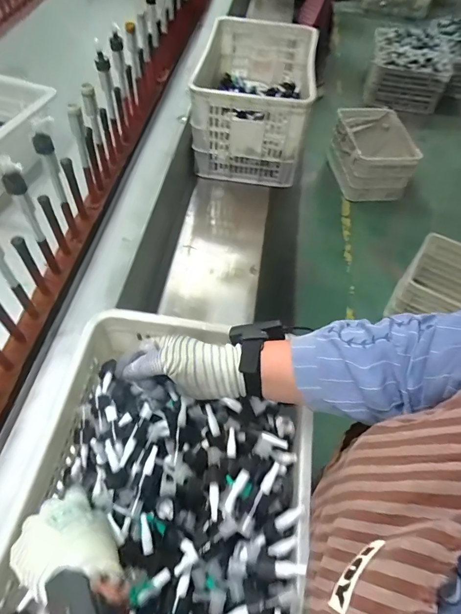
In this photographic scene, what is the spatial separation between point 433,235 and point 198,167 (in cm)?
104.7

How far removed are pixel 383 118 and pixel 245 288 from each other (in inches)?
72.03

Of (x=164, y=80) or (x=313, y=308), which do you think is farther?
(x=313, y=308)

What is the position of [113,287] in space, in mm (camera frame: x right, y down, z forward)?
(-233, -38, 759)

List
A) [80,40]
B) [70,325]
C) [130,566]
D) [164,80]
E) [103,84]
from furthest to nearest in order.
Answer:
[80,40]
[164,80]
[103,84]
[70,325]
[130,566]

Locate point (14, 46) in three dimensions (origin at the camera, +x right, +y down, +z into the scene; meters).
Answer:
(-0.789, -0.952, 1.392)

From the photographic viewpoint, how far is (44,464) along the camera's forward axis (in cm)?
50.0

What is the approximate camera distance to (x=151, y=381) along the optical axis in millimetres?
460

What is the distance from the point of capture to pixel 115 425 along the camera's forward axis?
56.9cm

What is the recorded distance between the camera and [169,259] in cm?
99.3

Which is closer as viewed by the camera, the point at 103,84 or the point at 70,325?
the point at 70,325

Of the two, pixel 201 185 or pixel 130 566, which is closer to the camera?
pixel 130 566

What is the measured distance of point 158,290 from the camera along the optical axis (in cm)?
95.1

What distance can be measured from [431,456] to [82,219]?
776 millimetres

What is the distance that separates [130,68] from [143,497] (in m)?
0.94

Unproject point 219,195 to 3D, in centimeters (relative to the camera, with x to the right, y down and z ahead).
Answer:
(-3.4, -34.5, 117.5)

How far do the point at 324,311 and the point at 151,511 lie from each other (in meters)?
1.50

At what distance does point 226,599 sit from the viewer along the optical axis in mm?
428

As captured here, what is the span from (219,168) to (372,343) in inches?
37.38

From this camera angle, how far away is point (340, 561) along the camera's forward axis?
0.28 metres

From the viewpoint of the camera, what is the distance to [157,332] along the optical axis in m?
0.61

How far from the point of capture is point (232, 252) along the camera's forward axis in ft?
3.69

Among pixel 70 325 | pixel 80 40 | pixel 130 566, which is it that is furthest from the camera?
pixel 80 40
